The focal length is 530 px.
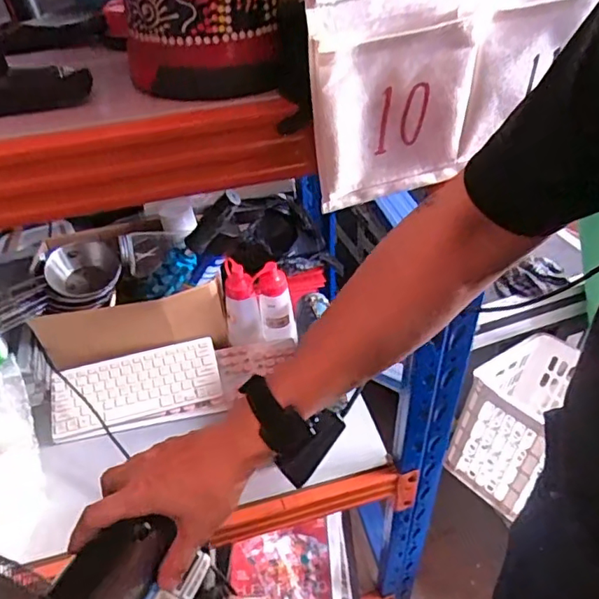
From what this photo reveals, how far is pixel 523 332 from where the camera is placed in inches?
48.35

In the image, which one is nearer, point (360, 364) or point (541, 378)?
point (360, 364)

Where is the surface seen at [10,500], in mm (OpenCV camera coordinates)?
(-409, 285, 755)

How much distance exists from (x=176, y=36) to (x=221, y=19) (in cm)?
3.6

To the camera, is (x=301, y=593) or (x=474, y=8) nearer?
(x=474, y=8)

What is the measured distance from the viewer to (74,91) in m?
0.422

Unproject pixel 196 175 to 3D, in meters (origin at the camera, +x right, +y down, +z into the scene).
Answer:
(-0.080, -0.096, 0.411)

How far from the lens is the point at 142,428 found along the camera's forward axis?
0.877 m

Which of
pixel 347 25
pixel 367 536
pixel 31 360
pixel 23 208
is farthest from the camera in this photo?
pixel 367 536

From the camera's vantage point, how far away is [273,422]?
0.423 m

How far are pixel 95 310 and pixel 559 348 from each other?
1.067 m

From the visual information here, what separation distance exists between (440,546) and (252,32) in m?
1.297

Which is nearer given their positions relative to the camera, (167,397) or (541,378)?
(167,397)

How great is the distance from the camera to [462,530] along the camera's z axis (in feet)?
4.401

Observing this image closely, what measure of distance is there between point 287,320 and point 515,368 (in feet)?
1.984

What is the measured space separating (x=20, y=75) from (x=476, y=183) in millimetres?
346

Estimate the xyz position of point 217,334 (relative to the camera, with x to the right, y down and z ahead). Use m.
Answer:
(-0.150, 0.065, 0.977)

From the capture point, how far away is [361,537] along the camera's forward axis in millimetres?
1203

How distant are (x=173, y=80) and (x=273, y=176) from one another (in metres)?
0.103

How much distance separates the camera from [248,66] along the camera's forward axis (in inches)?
15.69

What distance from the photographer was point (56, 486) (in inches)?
32.11

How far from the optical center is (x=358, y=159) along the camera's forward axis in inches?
16.65

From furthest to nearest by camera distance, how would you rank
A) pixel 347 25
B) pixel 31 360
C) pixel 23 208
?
1. pixel 31 360
2. pixel 23 208
3. pixel 347 25
